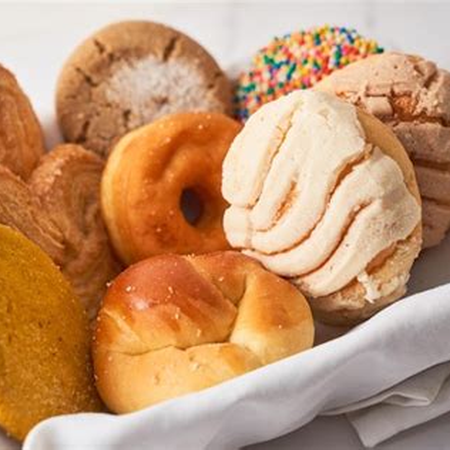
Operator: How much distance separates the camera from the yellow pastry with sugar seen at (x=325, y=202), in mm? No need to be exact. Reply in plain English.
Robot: That's 622 mm.
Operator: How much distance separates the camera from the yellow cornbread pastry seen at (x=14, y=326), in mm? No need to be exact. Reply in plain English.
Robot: That's 585 mm.
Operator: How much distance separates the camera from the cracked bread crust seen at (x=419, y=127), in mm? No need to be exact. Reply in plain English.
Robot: That's 663 mm.
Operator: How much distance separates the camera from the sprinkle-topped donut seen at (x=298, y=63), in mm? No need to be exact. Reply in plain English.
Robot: That's 771 mm.
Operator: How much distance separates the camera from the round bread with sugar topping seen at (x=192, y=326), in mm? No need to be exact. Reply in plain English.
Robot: That's 605 mm.
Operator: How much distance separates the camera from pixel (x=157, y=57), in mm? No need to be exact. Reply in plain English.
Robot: That's 780 mm.
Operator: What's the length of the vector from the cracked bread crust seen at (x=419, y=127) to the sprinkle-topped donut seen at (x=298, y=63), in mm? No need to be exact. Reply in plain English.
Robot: Somewhere around 127 mm.
